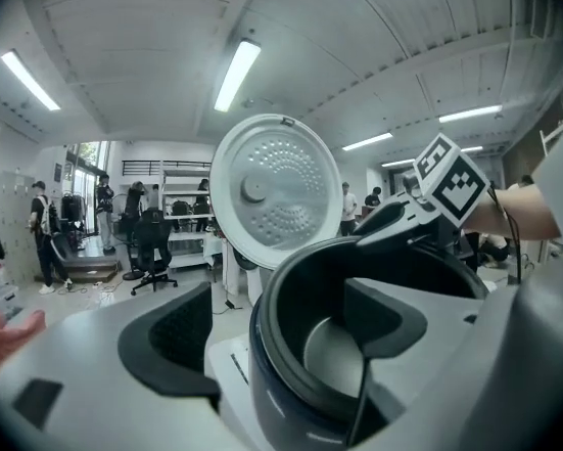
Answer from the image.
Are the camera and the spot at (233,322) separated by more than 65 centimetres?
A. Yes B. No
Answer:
A
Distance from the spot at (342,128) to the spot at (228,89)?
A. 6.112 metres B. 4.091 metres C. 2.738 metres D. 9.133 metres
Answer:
C
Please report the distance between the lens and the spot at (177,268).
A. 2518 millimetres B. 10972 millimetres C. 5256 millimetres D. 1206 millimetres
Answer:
A
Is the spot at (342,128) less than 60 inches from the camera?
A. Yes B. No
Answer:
B
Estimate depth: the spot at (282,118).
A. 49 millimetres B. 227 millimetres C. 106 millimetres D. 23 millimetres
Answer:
B
